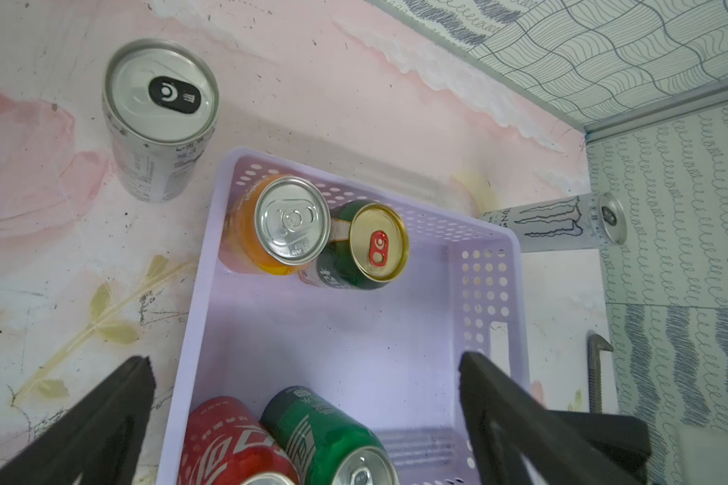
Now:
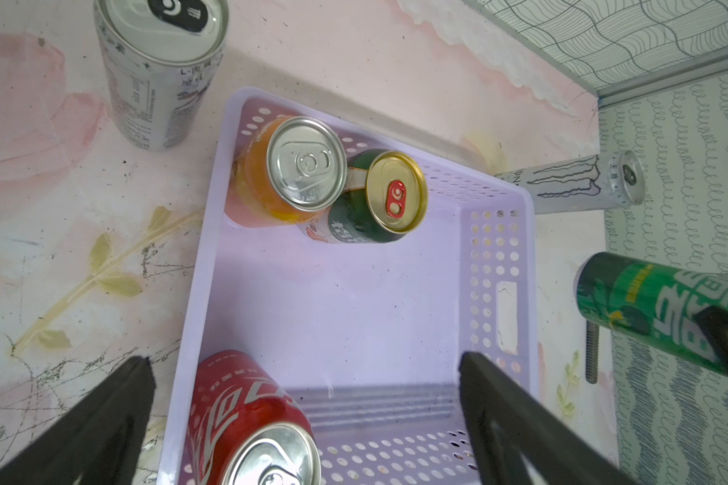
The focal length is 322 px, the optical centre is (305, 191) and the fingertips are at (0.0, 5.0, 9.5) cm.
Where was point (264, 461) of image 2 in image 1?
out of view
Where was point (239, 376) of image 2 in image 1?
[230, 424]
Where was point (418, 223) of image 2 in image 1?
[401, 270]
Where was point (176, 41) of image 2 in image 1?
[173, 123]
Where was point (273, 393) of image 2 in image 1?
[262, 442]
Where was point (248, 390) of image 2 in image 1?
[237, 439]
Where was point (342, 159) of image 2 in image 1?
[326, 214]
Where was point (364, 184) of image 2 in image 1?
[347, 235]
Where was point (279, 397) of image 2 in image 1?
[267, 446]
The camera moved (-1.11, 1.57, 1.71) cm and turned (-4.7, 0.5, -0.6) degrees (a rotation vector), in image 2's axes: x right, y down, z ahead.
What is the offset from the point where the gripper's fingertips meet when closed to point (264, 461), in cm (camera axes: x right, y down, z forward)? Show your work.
Match in image 1: out of view, so can't triangulate
Depth ~ 16.1 cm
Right of the camera ~ -2.1 cm
Down from the camera ~ 12.7 cm
Offset = (right, down, depth) - fingertips = (-2.1, 12.7, 16.1) - (0.0, 5.0, 9.5) = (-2.1, 7.7, 6.6) cm
Would closing now pinch that exact spot? no
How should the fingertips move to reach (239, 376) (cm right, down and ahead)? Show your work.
Match in image 1: (230, 424)
Lens distortion: small, but non-square pixels can throw off triangulation
Depth ~ 20.8 cm
Right of the camera ~ -4.2 cm
Down from the camera ~ 11.2 cm
Offset = (right, down, depth) - fingertips = (-4.2, 11.2, 20.8) - (0.0, 5.0, 9.5) = (-4.2, 6.2, 11.3) cm
Would closing now pinch that exact spot? no
